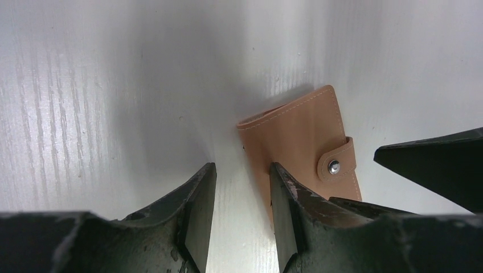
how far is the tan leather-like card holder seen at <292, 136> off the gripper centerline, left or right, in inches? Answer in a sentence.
In the left-right direction, the tan leather-like card holder seen at <292, 136> is displaced from the claw by 1.2 in to the right.

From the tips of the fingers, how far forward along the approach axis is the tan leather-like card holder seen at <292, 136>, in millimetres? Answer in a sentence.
Measured along the approach axis, the fingertips are short of the tan leather-like card holder seen at <292, 136> by 16 mm.

